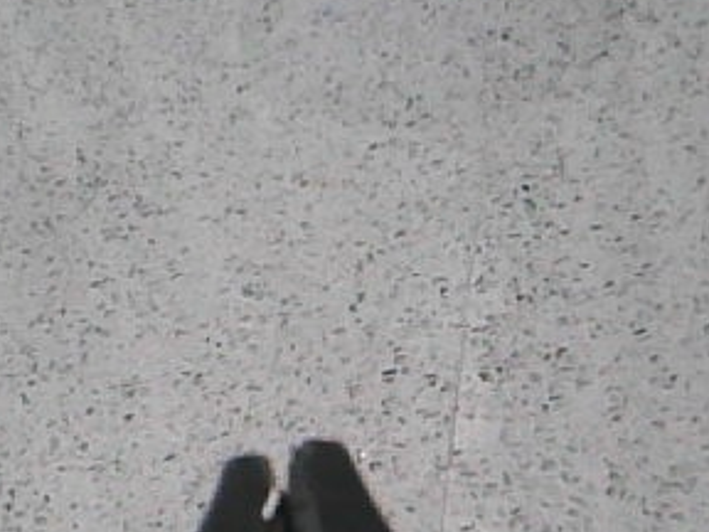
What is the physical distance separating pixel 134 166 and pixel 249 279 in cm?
6.0

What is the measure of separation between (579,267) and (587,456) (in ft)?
0.17

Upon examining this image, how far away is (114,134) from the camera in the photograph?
1.171 feet

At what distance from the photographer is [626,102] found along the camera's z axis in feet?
1.10

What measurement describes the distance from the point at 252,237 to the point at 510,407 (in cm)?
8.6

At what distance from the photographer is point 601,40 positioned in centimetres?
35.4

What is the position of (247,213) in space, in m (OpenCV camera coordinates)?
(-0.029, -0.014, 0.327)

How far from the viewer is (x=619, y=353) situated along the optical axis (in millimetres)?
282

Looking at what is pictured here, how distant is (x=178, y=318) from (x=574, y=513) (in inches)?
4.28

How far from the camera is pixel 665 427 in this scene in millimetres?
268

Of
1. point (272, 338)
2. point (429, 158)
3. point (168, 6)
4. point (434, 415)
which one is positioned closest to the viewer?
point (434, 415)

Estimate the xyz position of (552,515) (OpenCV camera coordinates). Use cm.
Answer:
(4.1, 5.1, 25.7)

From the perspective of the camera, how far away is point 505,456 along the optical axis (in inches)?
10.55

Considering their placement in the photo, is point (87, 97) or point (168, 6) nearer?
point (87, 97)

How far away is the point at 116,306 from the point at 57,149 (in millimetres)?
69

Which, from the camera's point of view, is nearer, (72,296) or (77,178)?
(72,296)

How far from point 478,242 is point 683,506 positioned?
0.276 ft

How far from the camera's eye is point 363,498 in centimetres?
10.2

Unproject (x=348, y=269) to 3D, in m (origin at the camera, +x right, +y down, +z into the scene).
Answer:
(-0.002, 0.001, 0.309)

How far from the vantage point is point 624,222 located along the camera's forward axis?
12.07 inches

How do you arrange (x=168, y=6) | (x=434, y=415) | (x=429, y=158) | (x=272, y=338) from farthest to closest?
(x=168, y=6)
(x=429, y=158)
(x=272, y=338)
(x=434, y=415)

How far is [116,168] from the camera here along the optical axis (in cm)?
34.6

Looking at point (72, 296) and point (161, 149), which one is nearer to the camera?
point (72, 296)
